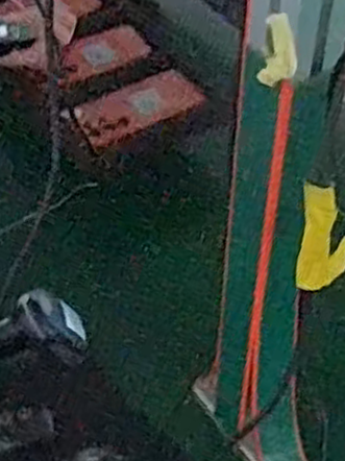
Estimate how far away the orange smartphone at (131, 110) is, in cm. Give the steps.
Opposite edges: (82, 132), (192, 82)
Actual span across the line of sight ≈ 14.9 cm
Span in pixels = sqrt((192 - 82)^2 + (132 - 82)^2) = 121 px
Focal length ≈ 780 px
Depth = focal length * actual span / span in pixels = 780 * 14.9 / 121 = 96.0 cm
